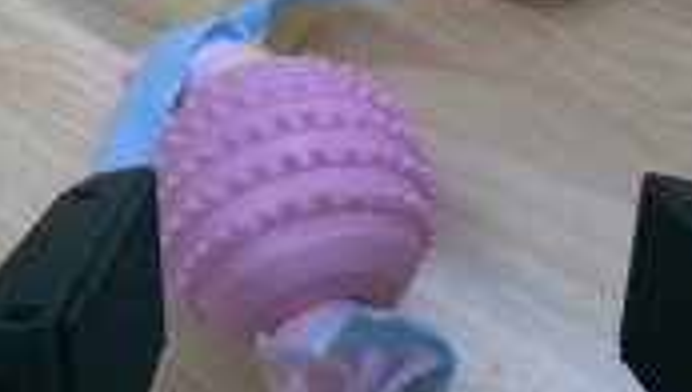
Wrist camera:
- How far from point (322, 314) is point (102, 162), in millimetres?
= 66
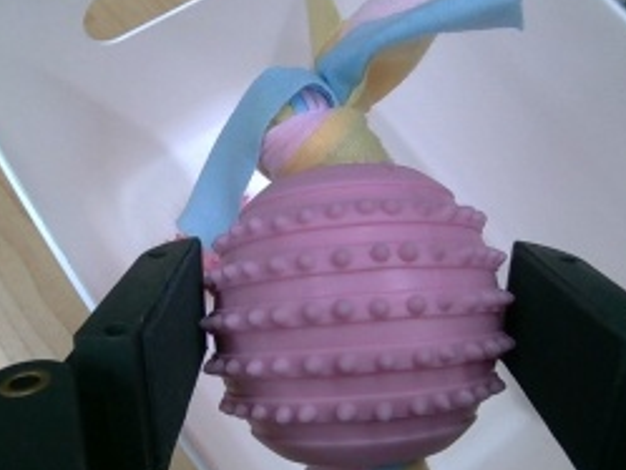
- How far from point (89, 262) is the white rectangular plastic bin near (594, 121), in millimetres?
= 189
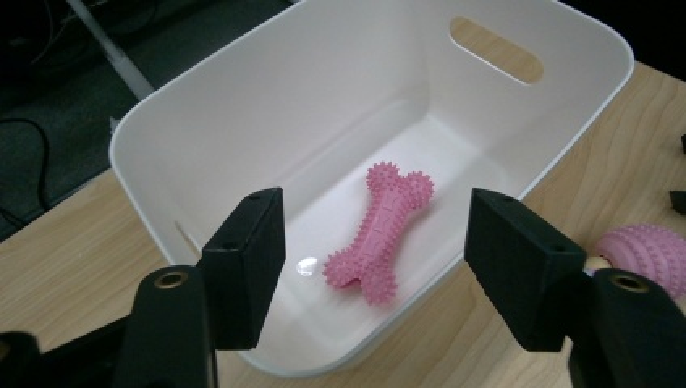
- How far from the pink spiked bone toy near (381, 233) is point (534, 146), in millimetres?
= 141
